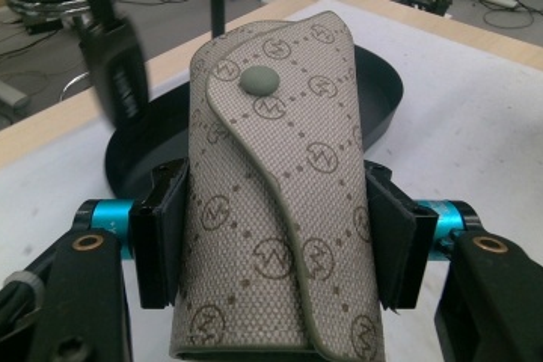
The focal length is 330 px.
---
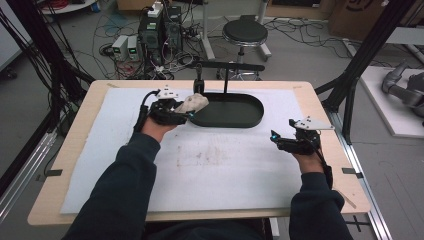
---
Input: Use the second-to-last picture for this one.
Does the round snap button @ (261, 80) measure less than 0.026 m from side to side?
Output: Yes
